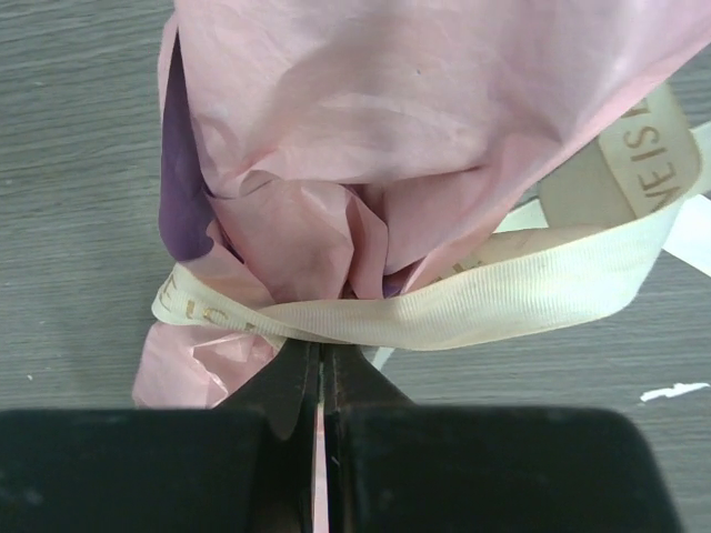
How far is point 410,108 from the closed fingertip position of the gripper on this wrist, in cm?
7.2

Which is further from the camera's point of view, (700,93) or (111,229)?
(111,229)

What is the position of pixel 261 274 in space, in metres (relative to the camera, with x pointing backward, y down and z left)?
(-0.150, 0.003, 0.030)

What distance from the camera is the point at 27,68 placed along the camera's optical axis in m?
0.175

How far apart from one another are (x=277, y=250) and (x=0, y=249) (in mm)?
148

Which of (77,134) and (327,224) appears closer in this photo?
(327,224)

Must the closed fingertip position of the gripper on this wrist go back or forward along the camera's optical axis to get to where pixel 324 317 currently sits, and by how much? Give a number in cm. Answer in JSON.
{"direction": "back", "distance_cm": 2.2}

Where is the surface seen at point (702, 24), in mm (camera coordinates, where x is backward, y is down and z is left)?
(-137, -67, -96)

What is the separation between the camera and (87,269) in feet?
0.685

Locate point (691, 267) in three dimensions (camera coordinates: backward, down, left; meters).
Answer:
(-0.199, 0.000, -0.135)

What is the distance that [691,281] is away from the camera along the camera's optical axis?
0.662 ft

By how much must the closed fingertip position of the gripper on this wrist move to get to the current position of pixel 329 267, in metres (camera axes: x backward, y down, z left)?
(0.006, -0.020, -0.003)

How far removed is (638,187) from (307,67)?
11.2 centimetres

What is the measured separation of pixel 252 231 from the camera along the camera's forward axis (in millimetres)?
147

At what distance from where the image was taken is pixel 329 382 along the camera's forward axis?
94mm

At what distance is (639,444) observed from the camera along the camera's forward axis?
34 millimetres

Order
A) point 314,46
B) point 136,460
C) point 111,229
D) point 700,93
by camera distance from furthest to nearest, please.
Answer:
point 111,229 → point 700,93 → point 314,46 → point 136,460

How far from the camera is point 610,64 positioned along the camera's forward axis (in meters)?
0.133

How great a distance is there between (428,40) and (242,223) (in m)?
0.076

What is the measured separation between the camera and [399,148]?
0.147 m

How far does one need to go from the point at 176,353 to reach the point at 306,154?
0.299 feet

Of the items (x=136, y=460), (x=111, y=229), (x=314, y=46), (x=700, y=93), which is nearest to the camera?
(x=136, y=460)

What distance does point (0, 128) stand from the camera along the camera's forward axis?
0.185 m

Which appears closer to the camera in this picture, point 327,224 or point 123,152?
point 327,224

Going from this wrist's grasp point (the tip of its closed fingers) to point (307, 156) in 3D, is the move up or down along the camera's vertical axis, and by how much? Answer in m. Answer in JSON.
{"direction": "up", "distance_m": 0.053}

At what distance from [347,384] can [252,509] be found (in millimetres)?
54

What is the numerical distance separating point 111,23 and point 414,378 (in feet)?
0.625
